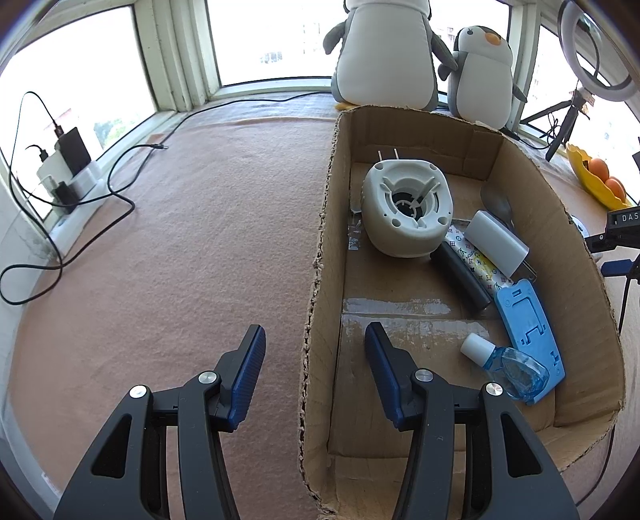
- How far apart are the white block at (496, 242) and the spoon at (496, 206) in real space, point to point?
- 68 mm
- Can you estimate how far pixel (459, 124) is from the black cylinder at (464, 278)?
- 154 mm
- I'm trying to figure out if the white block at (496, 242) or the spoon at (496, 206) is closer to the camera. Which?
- the white block
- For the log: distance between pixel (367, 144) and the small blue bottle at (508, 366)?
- 216 mm
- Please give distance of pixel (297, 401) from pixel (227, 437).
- 44 mm
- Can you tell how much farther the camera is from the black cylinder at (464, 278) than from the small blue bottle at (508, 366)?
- 40 mm
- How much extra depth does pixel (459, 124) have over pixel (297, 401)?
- 62 mm
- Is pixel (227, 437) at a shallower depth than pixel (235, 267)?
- yes
